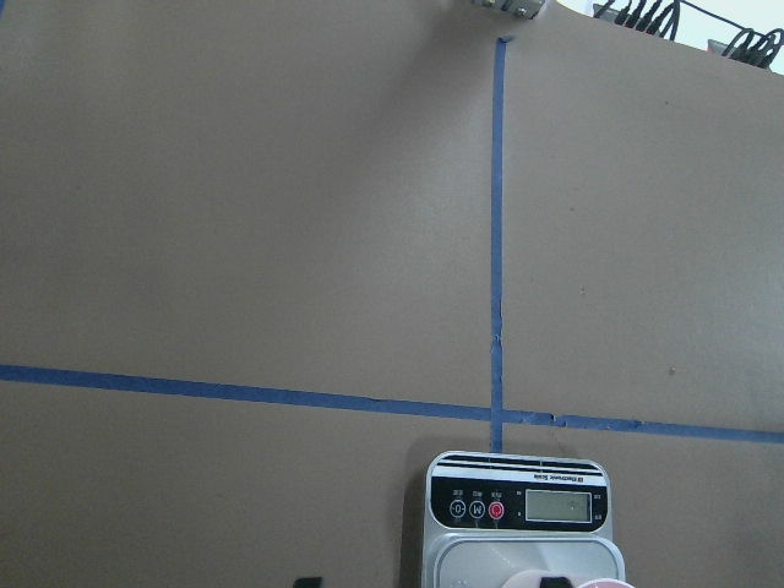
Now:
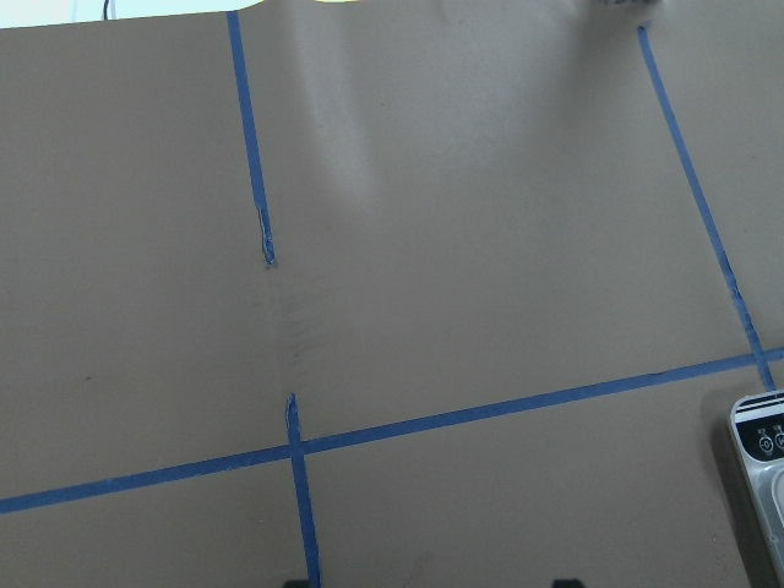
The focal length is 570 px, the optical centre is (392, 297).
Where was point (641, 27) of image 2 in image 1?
[502, 40]
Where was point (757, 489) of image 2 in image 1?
[427, 555]
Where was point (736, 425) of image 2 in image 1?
[432, 478]
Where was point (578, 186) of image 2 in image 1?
[368, 177]
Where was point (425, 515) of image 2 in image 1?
[27, 481]
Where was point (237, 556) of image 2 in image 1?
out of view
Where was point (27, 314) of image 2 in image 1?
out of view
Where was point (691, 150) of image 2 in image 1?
[507, 180]
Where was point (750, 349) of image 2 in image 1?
[489, 404]
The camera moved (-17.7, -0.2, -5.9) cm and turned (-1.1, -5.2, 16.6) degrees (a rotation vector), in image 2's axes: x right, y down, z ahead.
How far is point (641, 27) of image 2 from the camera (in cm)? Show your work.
Match in image 1: (502, 40)
Lens distortion: small
Corrected for the turn = (502, 40) rotated by (1.1, 5.2, -16.6) degrees = (475, -6)
Disparity in x = 475 − 641 = -166 px
Pixels from centre = 475 − 392 = 83 px
Depth = (focal length × move right − pixels from centre × move ahead) / disparity = (570 × (-17.7) − 83 × (-5.9)) / (-166) = (-10089 − (-489.7)) / (-166) = -9599.3 / (-166) = 57.8 cm
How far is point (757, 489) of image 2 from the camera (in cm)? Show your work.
Match in image 1: (427, 555)
Lens distortion: small
Corrected for the turn = (427, 555) rotated by (1.1, 5.2, -16.6) degrees = (550, 518)
Disparity in x = 550 − 757 = -207 px
Pixels from centre = 550 − 392 = 158 px
Depth = (focal length × move right − pixels from centre × move ahead) / disparity = (570 × (-17.7) − 158 × (-5.9)) / (-207) = (-10089 − (-932.2)) / (-207) = -9156.8 / (-207) = 44.2 cm
